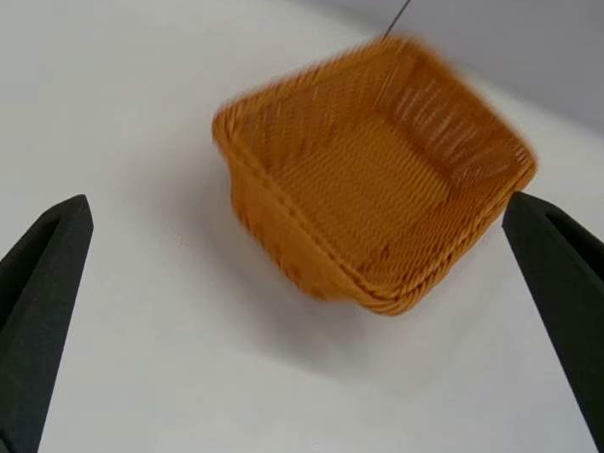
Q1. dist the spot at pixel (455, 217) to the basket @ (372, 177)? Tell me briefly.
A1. Around 82 millimeters, point to point.

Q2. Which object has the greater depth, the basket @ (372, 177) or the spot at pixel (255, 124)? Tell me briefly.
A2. Farther: the basket @ (372, 177)

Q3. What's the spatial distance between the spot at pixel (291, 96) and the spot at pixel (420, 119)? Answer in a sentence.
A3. They're about 176 millimeters apart.

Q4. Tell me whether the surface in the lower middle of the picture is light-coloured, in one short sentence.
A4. Yes, the surface there is light-coloured.

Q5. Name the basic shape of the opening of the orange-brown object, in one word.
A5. Rectangle

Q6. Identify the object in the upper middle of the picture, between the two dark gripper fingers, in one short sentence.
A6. It is an orange-brown woven basket.

